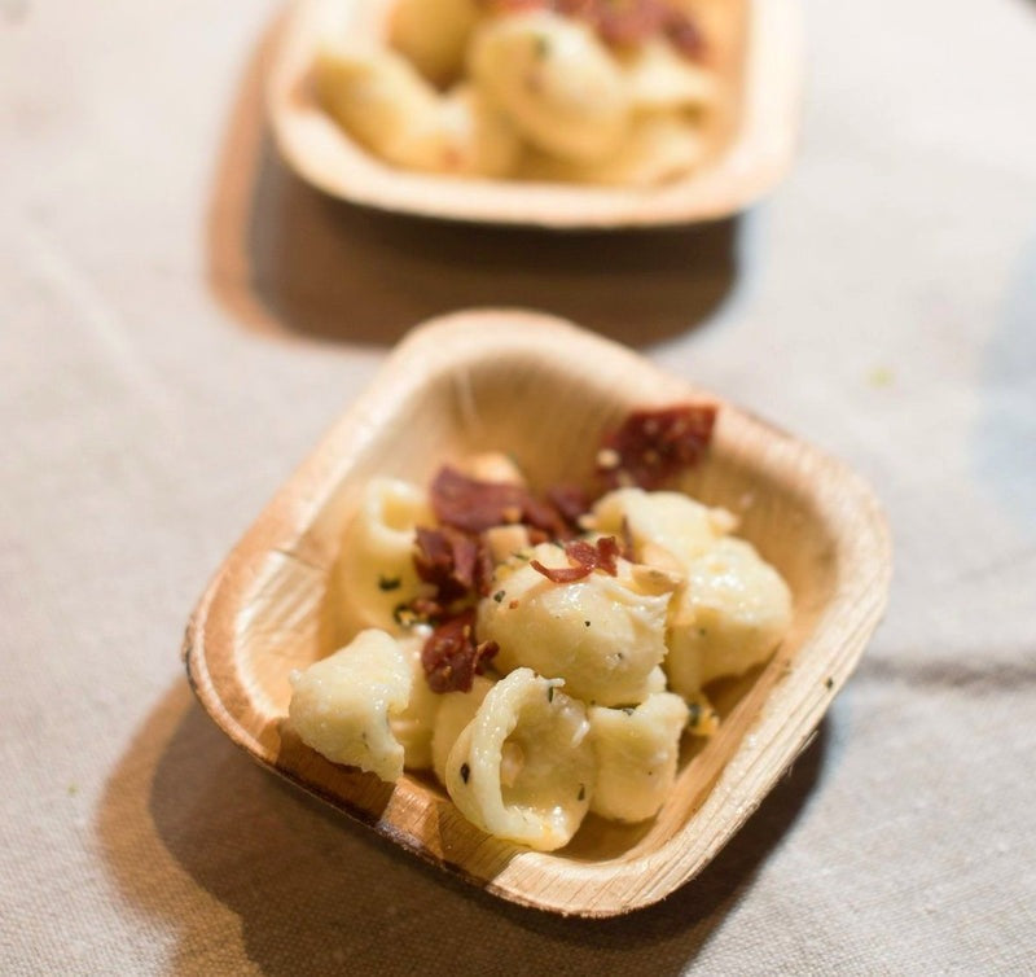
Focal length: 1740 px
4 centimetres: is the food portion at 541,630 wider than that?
Yep
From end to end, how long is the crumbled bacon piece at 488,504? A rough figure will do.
2 centimetres
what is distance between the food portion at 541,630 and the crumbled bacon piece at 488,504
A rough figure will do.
4 centimetres
